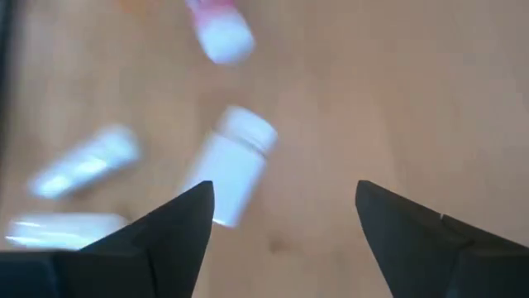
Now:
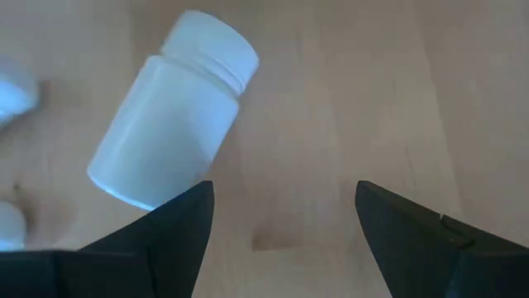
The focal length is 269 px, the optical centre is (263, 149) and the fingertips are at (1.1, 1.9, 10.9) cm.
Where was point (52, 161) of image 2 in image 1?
[148, 192]
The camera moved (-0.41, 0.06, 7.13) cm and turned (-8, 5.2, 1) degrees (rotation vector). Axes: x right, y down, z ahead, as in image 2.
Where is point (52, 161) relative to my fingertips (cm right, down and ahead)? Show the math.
In image 1: (148, 192)
Lens distortion: small
Without the rotation = (148, 192) rotated by (8, -5.2, -1) degrees = (120, 157)
Shift in x = 120 - 52 = 68 px
Pixels from centre = 120 - 263 = -143 px
Depth = (focal length × move right - pixels from centre × move ahead) / shift = (269 × (-0.41) - (-143) × 7.13) / 68 = (-110.29 - (-1019.59)) / 68 = 909.3 / 68 = 13.4 cm
Right of the camera ≈ -10.7 cm
Down from the camera ≈ 0.6 cm
From the fingertips = (right, down, depth) - fingertips = (-10.7, 0.6, 13.4) - (1.1, 1.9, 10.9) = (-11.8, -1.3, 2.5) cm
If I closed now, would that point be between the fingertips? no
